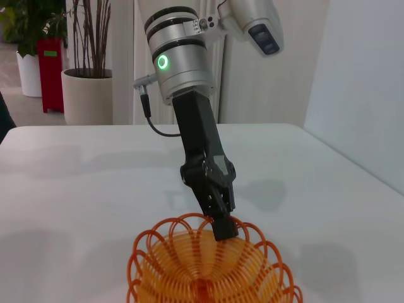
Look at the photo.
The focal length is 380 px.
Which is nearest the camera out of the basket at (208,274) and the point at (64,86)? The basket at (208,274).
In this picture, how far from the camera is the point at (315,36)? 0.98 m.
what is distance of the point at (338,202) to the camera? 0.53 m.
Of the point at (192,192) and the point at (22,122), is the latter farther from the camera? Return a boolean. True
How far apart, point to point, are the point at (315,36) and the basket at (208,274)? 0.80 m.
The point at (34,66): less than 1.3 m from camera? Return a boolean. False
